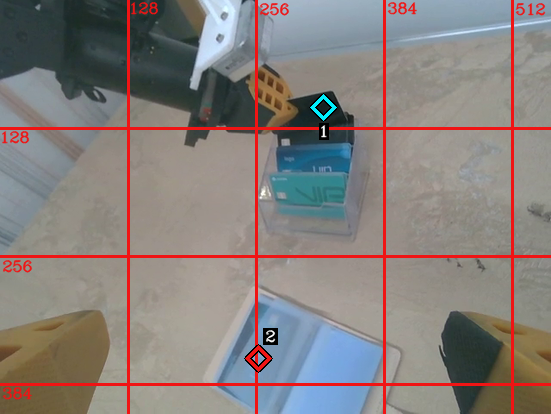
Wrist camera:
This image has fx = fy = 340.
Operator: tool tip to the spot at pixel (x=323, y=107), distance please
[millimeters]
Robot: 296 mm
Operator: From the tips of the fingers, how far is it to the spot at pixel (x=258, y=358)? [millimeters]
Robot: 253 mm
